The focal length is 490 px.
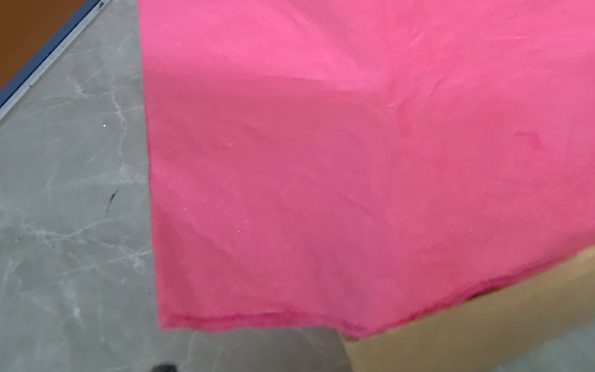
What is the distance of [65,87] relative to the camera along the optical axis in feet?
0.95

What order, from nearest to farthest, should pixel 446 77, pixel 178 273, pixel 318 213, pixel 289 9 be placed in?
1. pixel 178 273
2. pixel 318 213
3. pixel 446 77
4. pixel 289 9

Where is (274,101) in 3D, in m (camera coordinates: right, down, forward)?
(-0.007, -0.029, 0.182)

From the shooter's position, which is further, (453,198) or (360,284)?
(453,198)

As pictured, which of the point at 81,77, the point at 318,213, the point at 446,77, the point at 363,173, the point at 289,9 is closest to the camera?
the point at 318,213

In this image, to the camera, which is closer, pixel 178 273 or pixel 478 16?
pixel 178 273

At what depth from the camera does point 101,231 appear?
0.763 feet

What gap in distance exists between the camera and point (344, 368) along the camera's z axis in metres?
0.18

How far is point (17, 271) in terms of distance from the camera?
230 millimetres

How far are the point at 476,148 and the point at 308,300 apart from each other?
8.5cm

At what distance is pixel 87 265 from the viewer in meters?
0.22

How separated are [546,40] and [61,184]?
0.22 metres

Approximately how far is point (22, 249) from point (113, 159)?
0.149ft

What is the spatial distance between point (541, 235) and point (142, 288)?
0.15 metres

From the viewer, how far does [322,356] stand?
0.18m

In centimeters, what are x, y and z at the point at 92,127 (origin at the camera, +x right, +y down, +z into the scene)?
(-9.3, -2.9, 27.0)

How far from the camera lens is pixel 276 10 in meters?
0.21

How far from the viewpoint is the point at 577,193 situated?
0.14 m

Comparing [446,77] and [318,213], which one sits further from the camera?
[446,77]

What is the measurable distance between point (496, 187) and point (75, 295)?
159 mm

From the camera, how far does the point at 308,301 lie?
0.11 m

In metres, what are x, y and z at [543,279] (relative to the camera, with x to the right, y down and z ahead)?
(0.064, 0.023, 0.121)
